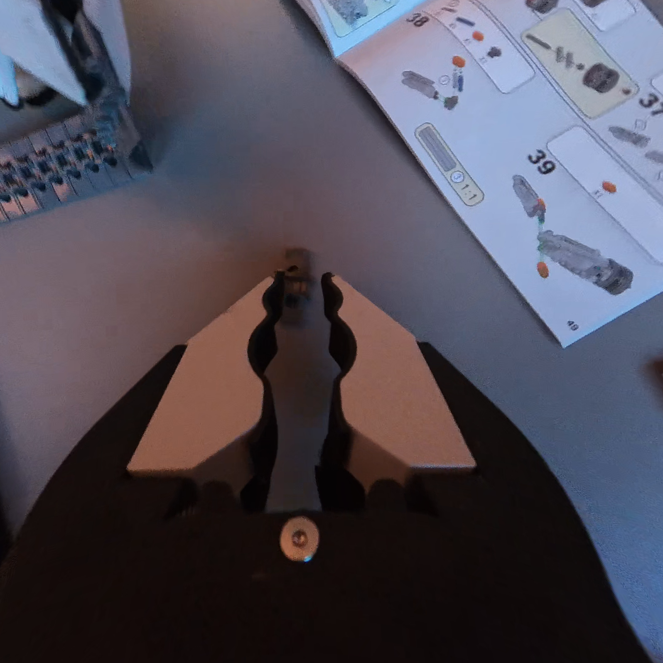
1. Looking at this photo, what's the depth of the spot at 514,271?
A) 6in B) 13in C) 27in D) 58in
A
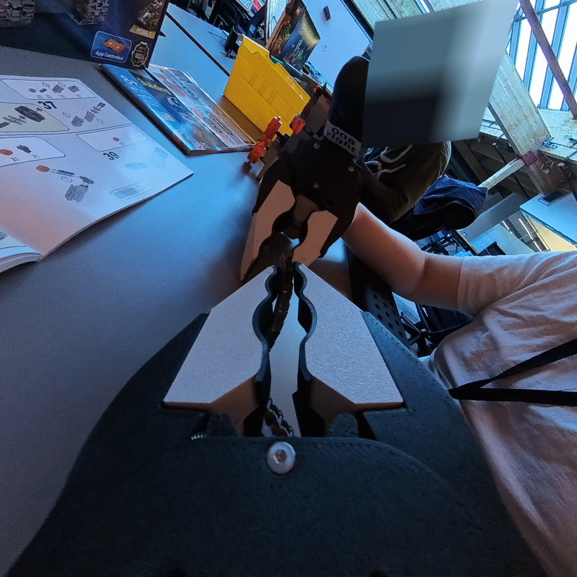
2. Looking at this photo, what's the depth of the blue booklet at 175,106?
A) 13in B) 3in C) 1in D) 6in
A
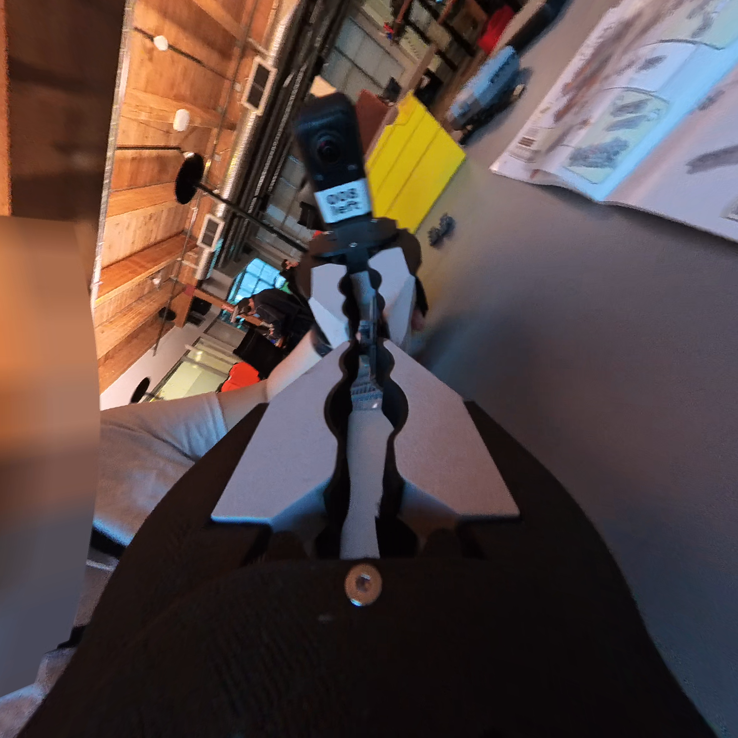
3. Looking at this photo, what's the depth of the open printed booklet at 639,108?
A) 6in B) 8in
A
